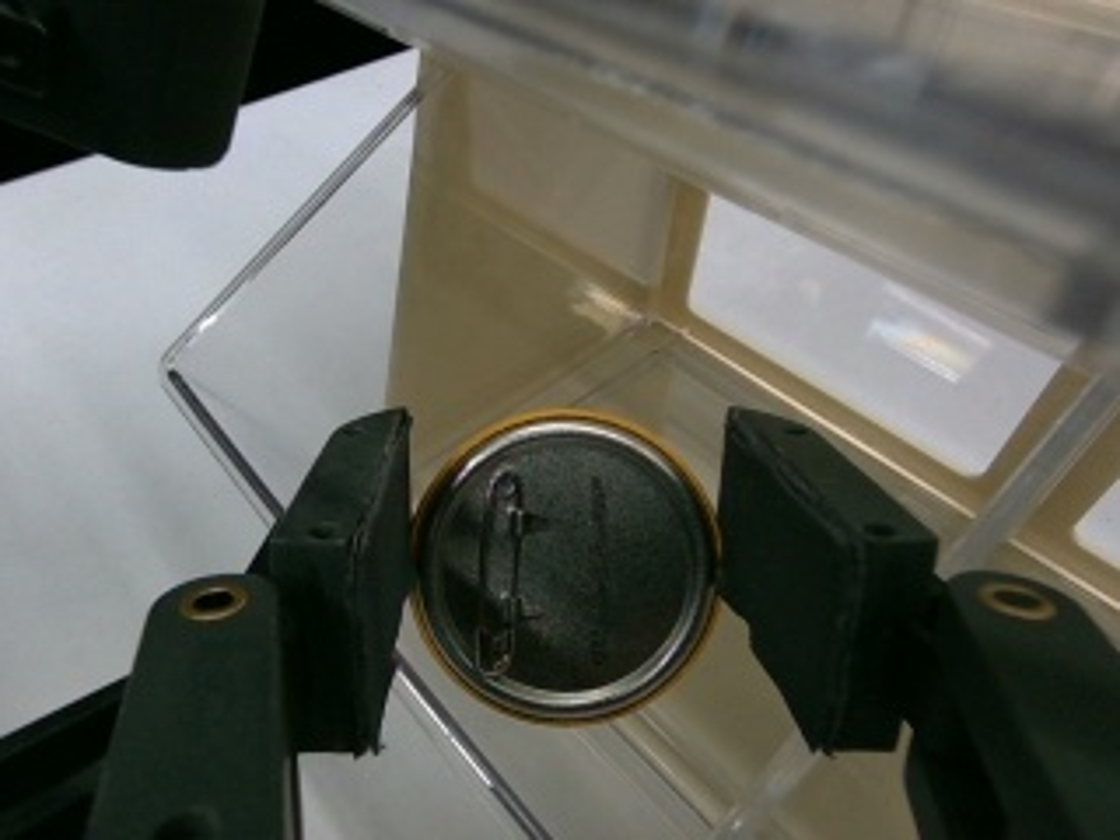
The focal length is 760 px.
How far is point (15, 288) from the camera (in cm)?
30.6
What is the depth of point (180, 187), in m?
0.361
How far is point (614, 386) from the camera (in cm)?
25.5
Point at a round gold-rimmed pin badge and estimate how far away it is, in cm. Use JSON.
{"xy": [568, 565], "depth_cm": 8.8}
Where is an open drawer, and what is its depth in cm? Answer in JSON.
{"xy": [292, 351], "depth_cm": 27.7}
